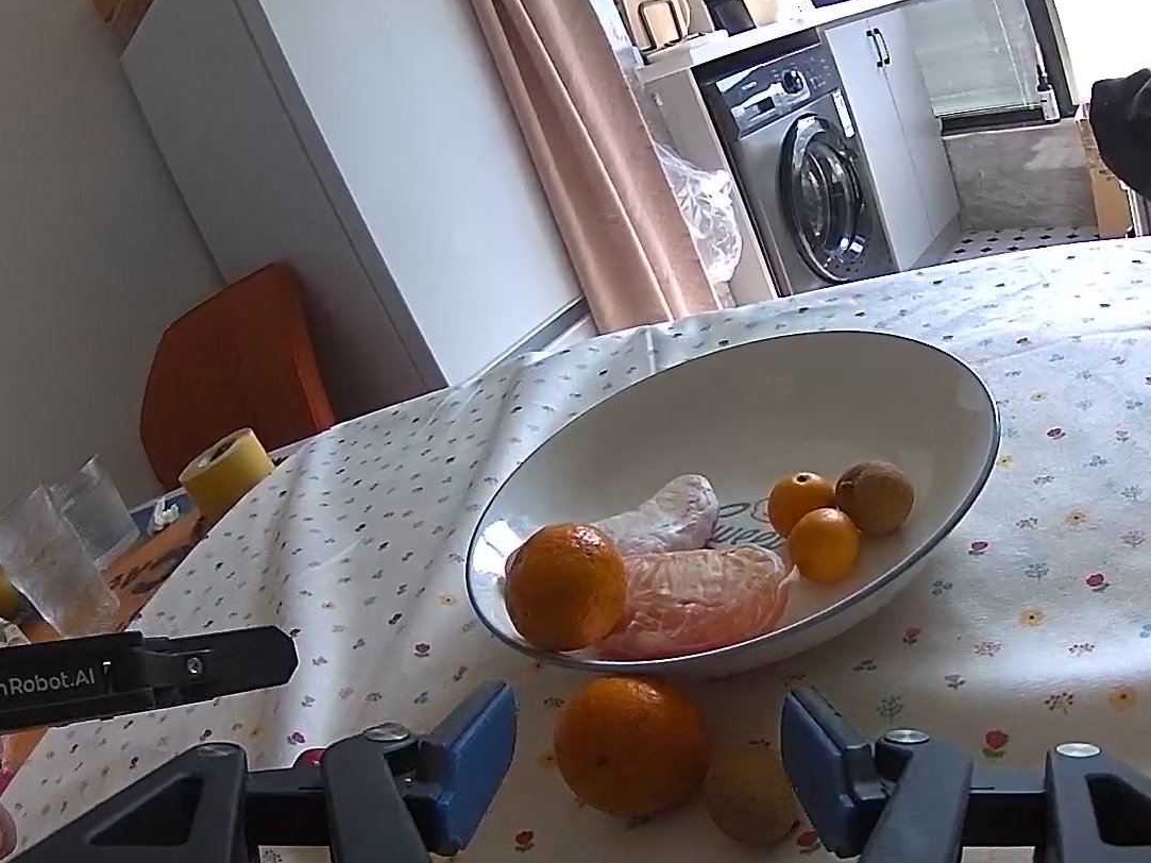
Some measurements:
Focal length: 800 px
Question: If crop_x is updated from the brown fruit near (873, 491)'s center x to the orange near (630, 740)'s center x, does the crop move toward the right or left?
Answer: left

Question: After trading the spots of the orange near (630, 740) and the brown fruit near (873, 491), which way would the brown fruit near (873, 491) have moved in the picture, left or right?
Answer: left

Question: Measuring in pixels up from the bottom edge of the photo, is the orange near (630, 740) at a lesser height than the brown fruit near (873, 491)?
Answer: yes

